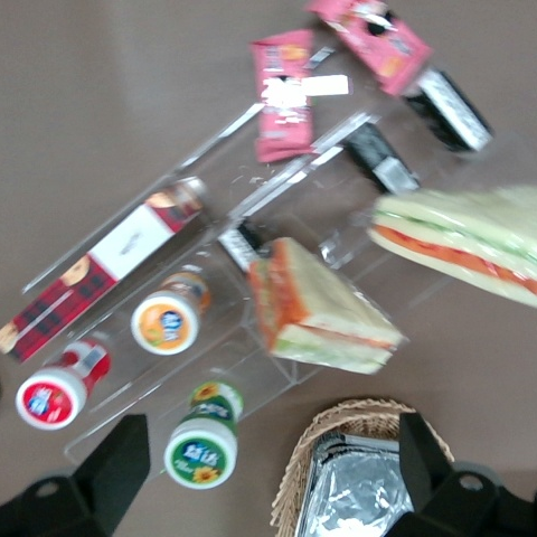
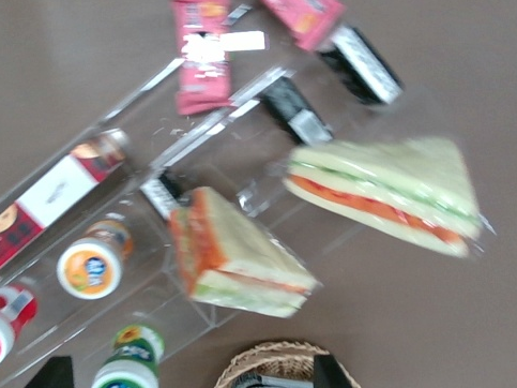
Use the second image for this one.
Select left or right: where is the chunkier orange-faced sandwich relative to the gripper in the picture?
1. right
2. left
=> 1
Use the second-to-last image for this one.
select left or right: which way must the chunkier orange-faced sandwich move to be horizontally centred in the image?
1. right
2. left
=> 2
